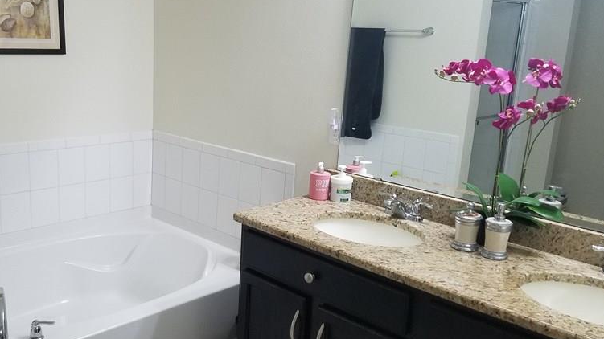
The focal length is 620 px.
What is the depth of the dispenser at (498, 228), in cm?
198.1
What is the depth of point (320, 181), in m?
2.547
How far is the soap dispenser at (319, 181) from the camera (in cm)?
258.9
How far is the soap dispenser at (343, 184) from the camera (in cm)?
257.2
